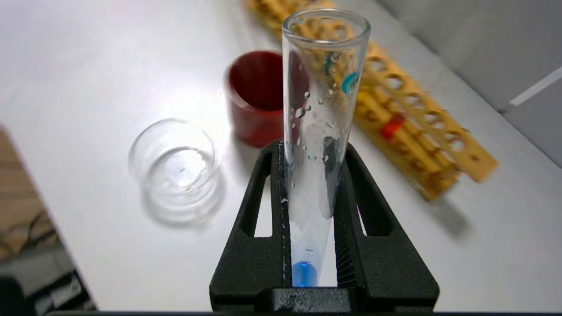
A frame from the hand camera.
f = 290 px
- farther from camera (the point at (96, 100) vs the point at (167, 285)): The point at (96, 100)
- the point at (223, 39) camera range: 422 mm
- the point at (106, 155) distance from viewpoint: 319 mm
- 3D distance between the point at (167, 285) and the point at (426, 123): 311 mm
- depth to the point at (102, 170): 311 mm
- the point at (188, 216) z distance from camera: 309 mm
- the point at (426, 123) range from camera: 302 mm
